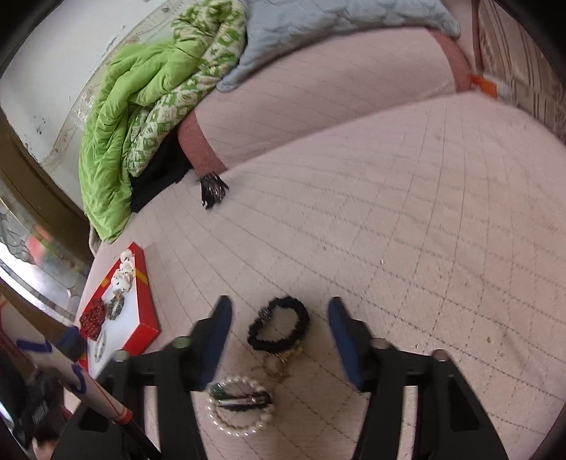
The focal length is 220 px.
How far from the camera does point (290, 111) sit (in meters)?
0.39

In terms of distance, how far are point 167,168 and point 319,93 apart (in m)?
0.45

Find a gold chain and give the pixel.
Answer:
[278, 367]

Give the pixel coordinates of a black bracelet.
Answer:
[279, 327]

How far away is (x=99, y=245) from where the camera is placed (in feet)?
2.22

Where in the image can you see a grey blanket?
(318,25)

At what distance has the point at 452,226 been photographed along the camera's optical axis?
166 millimetres

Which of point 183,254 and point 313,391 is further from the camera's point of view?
point 183,254

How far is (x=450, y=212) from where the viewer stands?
174 mm

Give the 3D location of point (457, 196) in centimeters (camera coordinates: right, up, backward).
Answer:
(19.9, 5.3, -17.7)

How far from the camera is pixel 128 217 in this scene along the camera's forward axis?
1.857 ft

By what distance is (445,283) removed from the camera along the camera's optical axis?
0.470ft

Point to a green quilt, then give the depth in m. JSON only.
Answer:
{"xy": [142, 106], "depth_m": 0.445}

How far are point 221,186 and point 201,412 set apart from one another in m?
0.35

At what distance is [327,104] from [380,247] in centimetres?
34.6

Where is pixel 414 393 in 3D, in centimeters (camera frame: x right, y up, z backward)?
(10.0, -11.0, -10.8)

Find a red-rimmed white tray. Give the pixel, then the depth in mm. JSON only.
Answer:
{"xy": [142, 314], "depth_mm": 240}

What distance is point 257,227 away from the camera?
0.29 meters

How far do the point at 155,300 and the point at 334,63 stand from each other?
1.831 feet

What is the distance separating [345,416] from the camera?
12.1 cm

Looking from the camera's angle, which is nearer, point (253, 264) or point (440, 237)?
point (440, 237)

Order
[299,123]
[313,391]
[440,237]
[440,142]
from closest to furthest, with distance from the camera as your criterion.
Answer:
1. [313,391]
2. [440,237]
3. [440,142]
4. [299,123]

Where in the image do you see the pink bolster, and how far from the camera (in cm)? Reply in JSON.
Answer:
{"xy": [318, 103], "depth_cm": 37.7}
